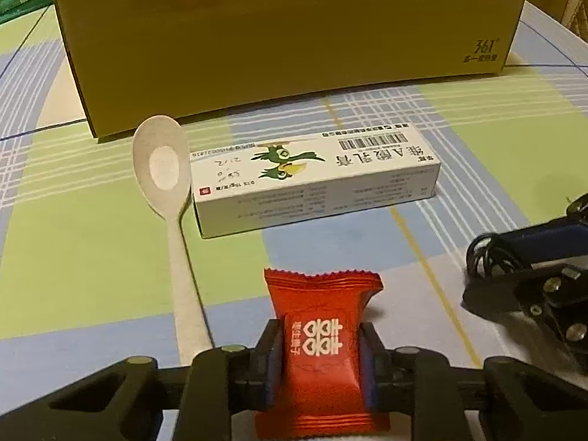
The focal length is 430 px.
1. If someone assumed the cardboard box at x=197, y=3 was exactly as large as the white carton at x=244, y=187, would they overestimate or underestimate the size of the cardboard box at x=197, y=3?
underestimate
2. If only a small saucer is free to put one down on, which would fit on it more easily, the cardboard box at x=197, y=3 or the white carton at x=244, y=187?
the white carton
